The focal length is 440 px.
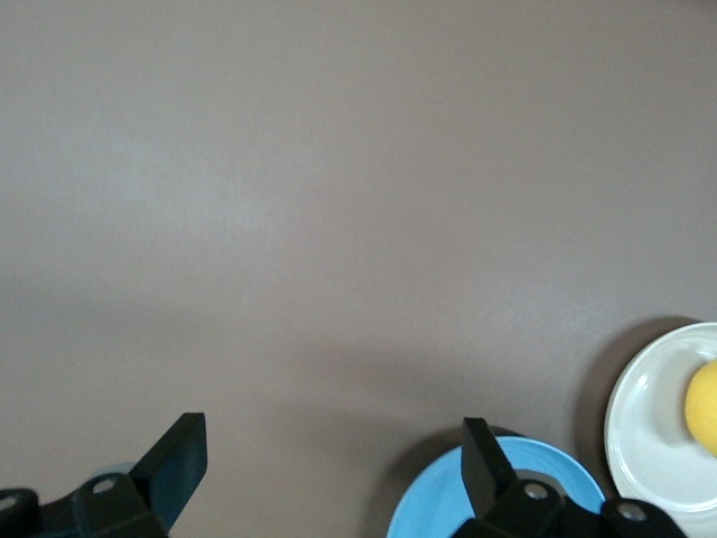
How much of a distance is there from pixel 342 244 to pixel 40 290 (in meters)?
0.245

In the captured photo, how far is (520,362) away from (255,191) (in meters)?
0.274

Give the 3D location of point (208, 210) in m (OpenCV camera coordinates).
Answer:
(-0.127, -0.053, 0.359)

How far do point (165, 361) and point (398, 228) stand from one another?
0.733 ft

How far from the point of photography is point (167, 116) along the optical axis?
356 millimetres

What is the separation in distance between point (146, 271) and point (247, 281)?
0.082 metres

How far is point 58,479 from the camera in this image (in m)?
0.345

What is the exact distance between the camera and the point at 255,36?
0.365 m

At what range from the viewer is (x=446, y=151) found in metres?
0.381

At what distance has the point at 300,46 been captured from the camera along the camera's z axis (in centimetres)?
36.9

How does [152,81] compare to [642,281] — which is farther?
[642,281]

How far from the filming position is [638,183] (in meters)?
0.400

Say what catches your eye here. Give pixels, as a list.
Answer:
- lemon [706,407]

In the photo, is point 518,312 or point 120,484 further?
point 518,312

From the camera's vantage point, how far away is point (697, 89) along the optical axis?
408 millimetres

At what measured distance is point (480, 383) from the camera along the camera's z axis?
381 mm

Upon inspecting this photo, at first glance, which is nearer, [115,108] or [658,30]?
[115,108]

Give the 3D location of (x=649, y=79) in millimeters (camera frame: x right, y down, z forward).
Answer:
(269, -182, 403)
